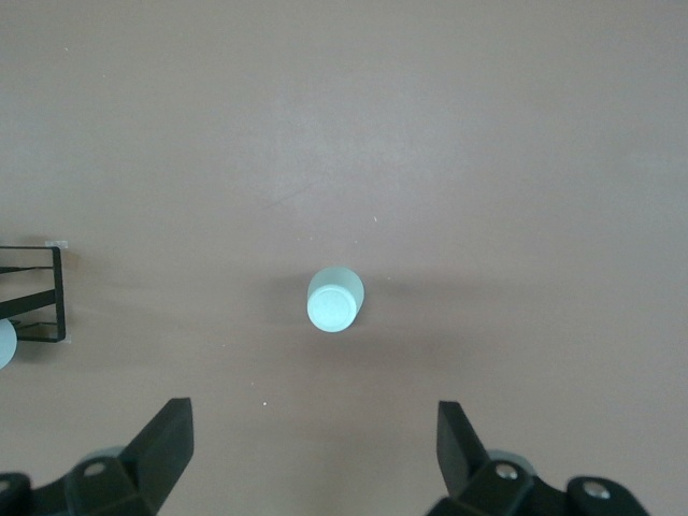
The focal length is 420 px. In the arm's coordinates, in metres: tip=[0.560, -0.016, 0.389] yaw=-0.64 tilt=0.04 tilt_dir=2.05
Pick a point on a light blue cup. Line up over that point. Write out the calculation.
Light blue cup: at (335, 289)
Going straight down, the gripper lands at: (345, 282)
Offset right in the picture ≈ -0.011 m
Offset up in the picture ≈ -0.005 m
Picture right, in the arm's axes = (cos(yaw), sin(yaw)) = (cos(-0.64), sin(-0.64)) = (0.802, -0.597)
Picture up, in the arm's axes = (-sin(yaw), cos(yaw)) = (0.597, 0.802)
Move = offset right · picture right + offset up · picture up = -0.011 · (0.802, -0.597) + (-0.005) · (0.597, 0.802) = (-0.012, 0.003) m
Goal = tip + move = (0.560, -0.016) + (-0.012, 0.003) = (0.548, -0.013) m
Length of the move = √((-0.012)² + 0.003²) = 0.012 m
Lined up before moving (within 0.02 m)? 0.012 < 0.02, so yes
